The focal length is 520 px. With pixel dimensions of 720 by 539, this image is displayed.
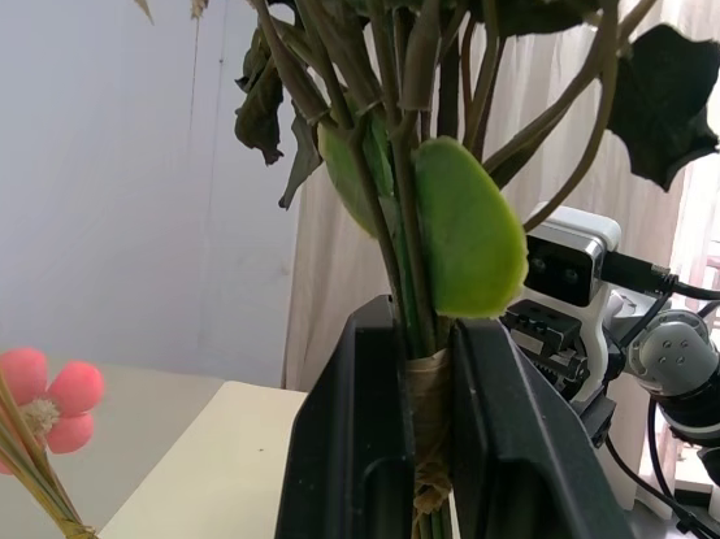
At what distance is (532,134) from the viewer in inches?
3.30

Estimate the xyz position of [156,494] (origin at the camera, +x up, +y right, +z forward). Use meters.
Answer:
(-0.213, -0.192, 0.479)

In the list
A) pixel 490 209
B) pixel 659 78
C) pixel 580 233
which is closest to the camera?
pixel 490 209

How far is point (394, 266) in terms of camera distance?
79 mm

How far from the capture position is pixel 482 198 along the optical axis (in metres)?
0.07

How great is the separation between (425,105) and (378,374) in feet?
0.12

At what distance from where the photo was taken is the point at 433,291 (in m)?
0.07

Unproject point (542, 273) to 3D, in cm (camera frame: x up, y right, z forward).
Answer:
(-0.2, 9.4, 26.4)

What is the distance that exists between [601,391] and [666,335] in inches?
3.15

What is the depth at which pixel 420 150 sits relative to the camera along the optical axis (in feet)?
0.24

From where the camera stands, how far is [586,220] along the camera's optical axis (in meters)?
0.26

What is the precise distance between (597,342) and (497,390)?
22.4 cm

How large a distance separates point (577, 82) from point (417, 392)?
5.4 cm

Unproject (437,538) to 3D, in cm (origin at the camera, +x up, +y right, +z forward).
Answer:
(-4.6, 1.3, 8.7)

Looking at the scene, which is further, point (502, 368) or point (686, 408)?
point (686, 408)

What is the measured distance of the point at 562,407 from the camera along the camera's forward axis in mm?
68

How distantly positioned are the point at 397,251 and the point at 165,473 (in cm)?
52.3

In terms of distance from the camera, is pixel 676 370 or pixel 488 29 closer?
pixel 488 29

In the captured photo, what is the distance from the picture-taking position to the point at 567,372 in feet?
0.85

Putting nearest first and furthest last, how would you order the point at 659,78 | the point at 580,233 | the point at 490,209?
the point at 490,209
the point at 659,78
the point at 580,233

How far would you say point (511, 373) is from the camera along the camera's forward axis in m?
0.07

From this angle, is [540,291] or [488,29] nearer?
[488,29]
